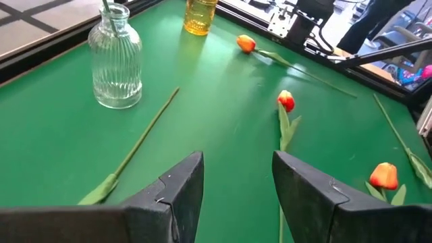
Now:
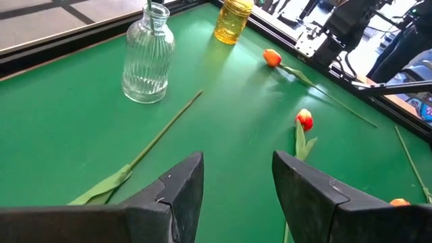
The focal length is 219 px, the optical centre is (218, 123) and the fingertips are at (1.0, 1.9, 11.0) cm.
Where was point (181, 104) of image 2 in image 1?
[160, 103]
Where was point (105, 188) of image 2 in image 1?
[93, 200]
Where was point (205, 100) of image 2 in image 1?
[184, 97]
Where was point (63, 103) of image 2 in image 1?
[34, 121]
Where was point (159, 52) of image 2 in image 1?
[126, 53]
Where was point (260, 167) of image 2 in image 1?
[249, 156]
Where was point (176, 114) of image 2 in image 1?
[156, 115]
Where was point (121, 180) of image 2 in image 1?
[107, 190]
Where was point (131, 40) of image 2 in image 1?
[93, 45]
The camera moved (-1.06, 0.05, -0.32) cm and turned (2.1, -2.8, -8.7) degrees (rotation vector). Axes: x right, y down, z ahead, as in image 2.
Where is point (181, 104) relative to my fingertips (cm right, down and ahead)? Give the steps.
Match in image 1: (160, 103)
Lens distortion: small
With the camera's turn undone = (160, 103) rotated by (-2.1, 2.8, 8.7) degrees = (174, 104)
Disparity in x = 174 - 181 = -7 px, too small to triangulate
Depth by eye: about 34.6 cm
Right of the camera = (x - centre x) * depth / focal length = (181 - 218) * 34.6 / 219 = -5.8 cm
Down from the camera = (y - centre y) * depth / focal length = (104 - 123) * 34.6 / 219 = -3.0 cm
From the fingertips = (right, down, depth) - fingertips = (-5.8, -3.0, 34.6) - (1.0, 1.9, 11.0) = (-6.8, -4.9, 23.6) cm
Is that point where the fingertips would close? no
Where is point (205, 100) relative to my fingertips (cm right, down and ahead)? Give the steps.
Match in image 1: (184, 97)
Lens distortion: small
With the camera's turn undone = (184, 97) rotated by (-2.1, 2.8, 8.7) degrees = (199, 101)
Disparity in x = 199 - 205 = -6 px, too small to triangulate
Depth by eye: about 37.0 cm
Right of the camera = (x - centre x) * depth / focal length = (205 - 218) * 37.0 / 219 = -2.2 cm
Down from the camera = (y - centre y) * depth / focal length = (100 - 123) * 37.0 / 219 = -3.9 cm
From the fingertips = (right, down, depth) - fingertips = (-2.2, -3.9, 37.0) - (1.0, 1.9, 11.0) = (-3.2, -5.8, 26.0) cm
Is that point where the fingertips would close? no
